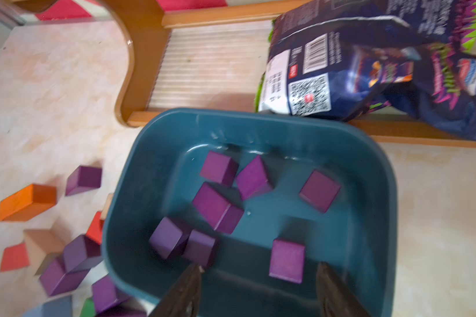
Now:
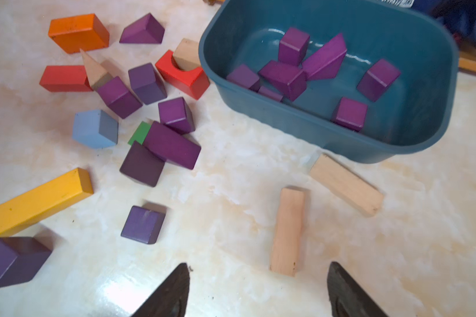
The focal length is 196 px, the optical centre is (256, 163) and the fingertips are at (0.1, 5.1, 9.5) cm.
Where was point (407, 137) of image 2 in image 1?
[362, 290]
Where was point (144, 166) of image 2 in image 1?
out of view
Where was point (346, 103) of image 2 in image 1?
[278, 249]
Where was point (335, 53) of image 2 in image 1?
[259, 181]
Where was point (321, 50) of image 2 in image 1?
[247, 170]
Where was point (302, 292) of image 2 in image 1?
out of view
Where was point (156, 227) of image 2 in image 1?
out of view
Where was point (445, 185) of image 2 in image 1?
out of view
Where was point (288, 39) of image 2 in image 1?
[207, 171]
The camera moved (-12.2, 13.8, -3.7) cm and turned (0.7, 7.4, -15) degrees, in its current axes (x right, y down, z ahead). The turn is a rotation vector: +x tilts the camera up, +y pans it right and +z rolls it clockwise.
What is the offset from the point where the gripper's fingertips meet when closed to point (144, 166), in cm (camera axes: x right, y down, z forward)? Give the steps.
In image 1: out of view, so can't triangulate
Estimated depth ~ 19.7 cm
Right of the camera = (x - centre x) * depth / focal length = (144 - 256) * 19.7 / 196 = -11.3 cm
Down from the camera = (y - centre y) * depth / focal length = (166 - 163) * 19.7 / 196 = 0.3 cm
Offset = (right, down, depth) - fingertips = (-11.3, 0.3, 19.7) - (0.1, 5.1, 9.5) = (-11.4, -4.8, 10.2) cm
Would the fingertips close on that exact spot? no
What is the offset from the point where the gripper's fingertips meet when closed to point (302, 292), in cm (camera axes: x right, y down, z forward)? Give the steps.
In image 1: out of view, so can't triangulate
Estimated depth ~ 18.7 cm
Right of the camera ~ 4.4 cm
Down from the camera ~ 11.6 cm
Offset = (right, down, depth) - fingertips = (4.4, 11.6, 18.7) - (0.1, 5.1, 9.5) = (4.3, 6.5, 9.2) cm
Would the fingertips close on that exact spot? no
